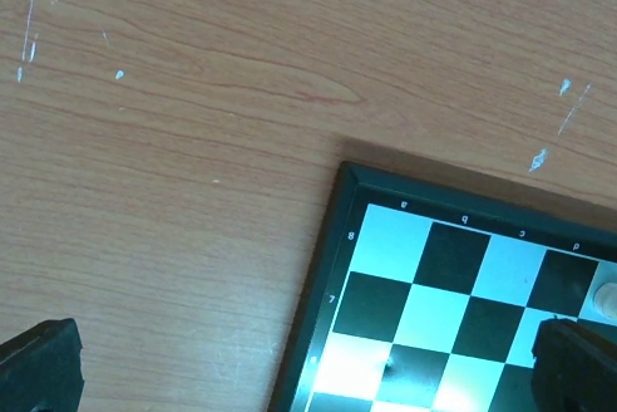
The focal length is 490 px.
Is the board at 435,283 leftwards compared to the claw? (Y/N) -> N
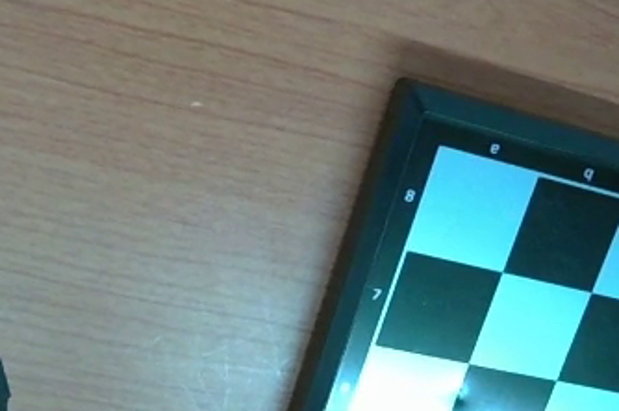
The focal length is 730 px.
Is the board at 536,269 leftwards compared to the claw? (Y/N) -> N
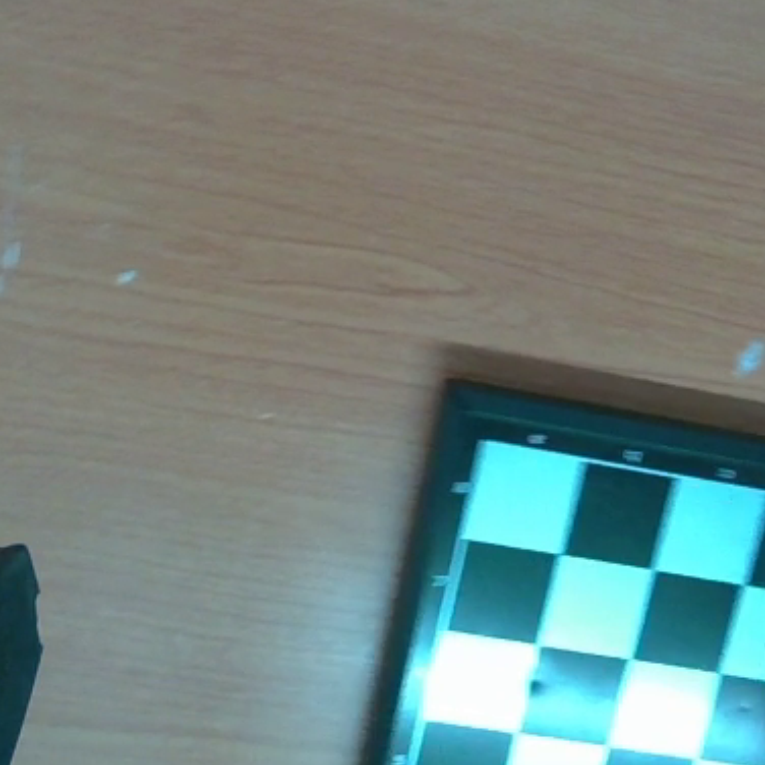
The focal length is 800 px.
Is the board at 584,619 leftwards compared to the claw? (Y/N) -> N
